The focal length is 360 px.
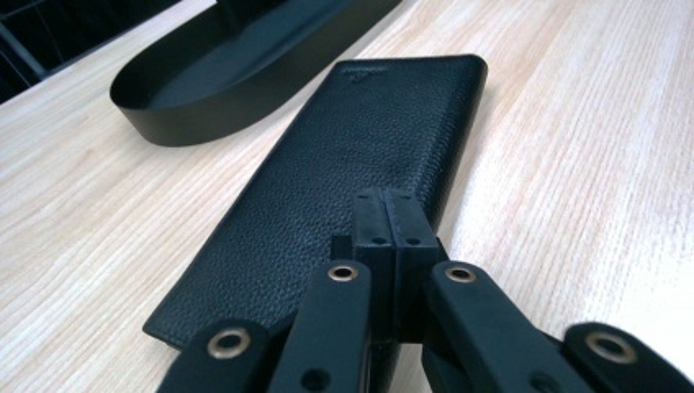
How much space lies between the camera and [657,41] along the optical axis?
0.196 metres

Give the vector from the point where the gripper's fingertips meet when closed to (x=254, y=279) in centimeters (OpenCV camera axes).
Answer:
(-4.1, 2.0, 0.5)

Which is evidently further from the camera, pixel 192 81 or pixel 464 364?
pixel 192 81

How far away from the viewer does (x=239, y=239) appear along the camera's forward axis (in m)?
0.141

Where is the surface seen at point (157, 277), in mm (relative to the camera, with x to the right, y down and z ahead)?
(-91, 39, 170)

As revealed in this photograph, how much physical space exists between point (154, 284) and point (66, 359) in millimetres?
44

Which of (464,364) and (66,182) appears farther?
(66,182)

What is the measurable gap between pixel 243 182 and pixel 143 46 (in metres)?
0.325

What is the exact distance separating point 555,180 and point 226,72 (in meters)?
0.267

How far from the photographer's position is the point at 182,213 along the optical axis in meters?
0.197

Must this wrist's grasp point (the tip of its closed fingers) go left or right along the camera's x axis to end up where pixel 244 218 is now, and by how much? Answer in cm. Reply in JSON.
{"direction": "left", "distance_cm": 5.4}

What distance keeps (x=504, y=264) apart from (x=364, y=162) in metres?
0.072

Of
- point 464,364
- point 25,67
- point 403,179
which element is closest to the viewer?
point 464,364

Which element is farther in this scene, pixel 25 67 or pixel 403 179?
pixel 25 67

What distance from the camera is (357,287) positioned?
0.068 metres

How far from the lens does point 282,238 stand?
0.441 feet

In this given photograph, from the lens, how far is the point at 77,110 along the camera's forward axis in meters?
0.333

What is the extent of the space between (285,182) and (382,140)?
5.0 centimetres

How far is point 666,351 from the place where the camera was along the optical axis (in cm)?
10.4

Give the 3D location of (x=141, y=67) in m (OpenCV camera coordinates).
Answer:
(-0.173, -0.109, 0.297)

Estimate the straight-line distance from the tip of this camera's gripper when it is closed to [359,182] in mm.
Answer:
40

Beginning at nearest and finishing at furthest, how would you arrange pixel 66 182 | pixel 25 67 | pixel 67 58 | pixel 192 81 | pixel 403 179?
pixel 403 179
pixel 66 182
pixel 192 81
pixel 25 67
pixel 67 58

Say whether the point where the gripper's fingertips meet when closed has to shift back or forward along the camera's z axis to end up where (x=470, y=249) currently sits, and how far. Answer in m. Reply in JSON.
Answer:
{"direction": "forward", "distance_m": 0.027}

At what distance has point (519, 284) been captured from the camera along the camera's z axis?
0.417 feet

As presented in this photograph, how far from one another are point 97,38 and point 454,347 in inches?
79.74

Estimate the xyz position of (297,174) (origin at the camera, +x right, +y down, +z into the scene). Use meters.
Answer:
(-0.024, -0.011, 0.167)

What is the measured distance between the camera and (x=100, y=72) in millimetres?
388
